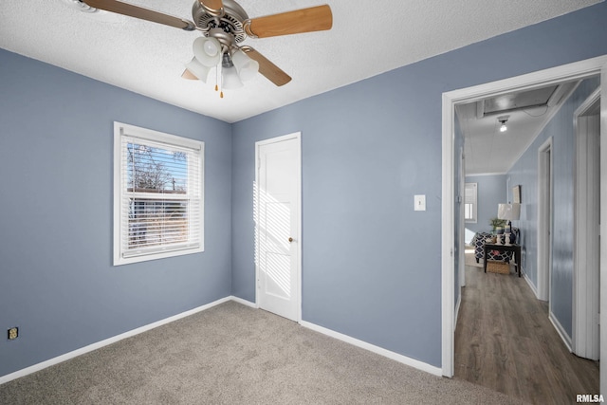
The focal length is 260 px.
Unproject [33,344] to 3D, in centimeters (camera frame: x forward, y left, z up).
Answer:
(216, 224, -118)

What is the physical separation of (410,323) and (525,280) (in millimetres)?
4068

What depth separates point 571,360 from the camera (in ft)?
7.43

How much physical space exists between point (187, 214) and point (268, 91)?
1831mm

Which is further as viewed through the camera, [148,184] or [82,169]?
[148,184]

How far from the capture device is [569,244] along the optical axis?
2531mm

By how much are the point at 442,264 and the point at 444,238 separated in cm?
21

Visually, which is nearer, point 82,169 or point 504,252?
point 82,169

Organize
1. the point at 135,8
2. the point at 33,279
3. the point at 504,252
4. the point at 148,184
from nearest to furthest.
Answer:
the point at 135,8 → the point at 33,279 → the point at 148,184 → the point at 504,252

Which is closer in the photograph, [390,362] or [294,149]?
[390,362]

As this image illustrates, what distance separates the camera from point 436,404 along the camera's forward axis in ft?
5.86

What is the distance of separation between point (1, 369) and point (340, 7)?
11.9 ft

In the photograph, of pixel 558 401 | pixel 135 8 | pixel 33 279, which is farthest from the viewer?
pixel 33 279

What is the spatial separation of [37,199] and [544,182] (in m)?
6.14

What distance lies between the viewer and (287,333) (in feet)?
9.18

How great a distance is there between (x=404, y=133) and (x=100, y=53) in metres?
2.62

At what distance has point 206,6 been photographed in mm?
1123

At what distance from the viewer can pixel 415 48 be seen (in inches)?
80.7

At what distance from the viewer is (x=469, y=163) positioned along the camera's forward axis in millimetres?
7102

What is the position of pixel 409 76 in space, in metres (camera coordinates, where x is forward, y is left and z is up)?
(2.28, -0.93, 1.11)

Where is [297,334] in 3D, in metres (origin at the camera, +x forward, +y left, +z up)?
(2.78, 0.07, -1.41)

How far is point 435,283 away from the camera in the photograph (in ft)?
7.04

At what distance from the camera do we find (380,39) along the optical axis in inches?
75.9
